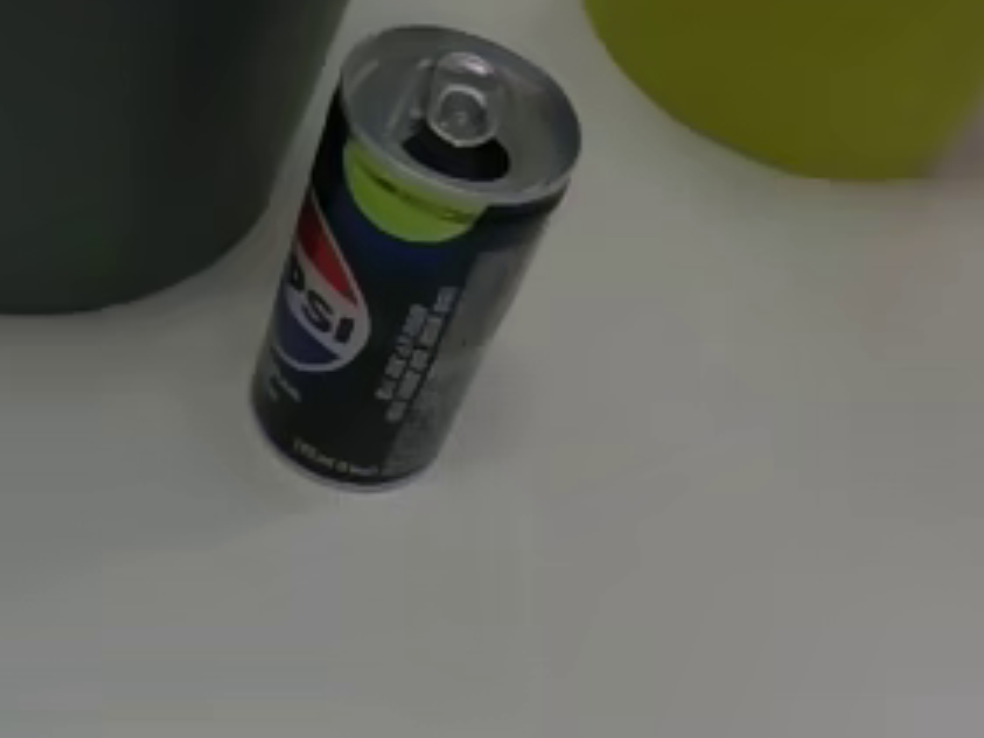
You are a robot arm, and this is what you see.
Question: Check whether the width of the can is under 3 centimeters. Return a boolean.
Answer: false

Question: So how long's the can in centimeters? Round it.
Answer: 11

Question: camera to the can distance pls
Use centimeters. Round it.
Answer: 27

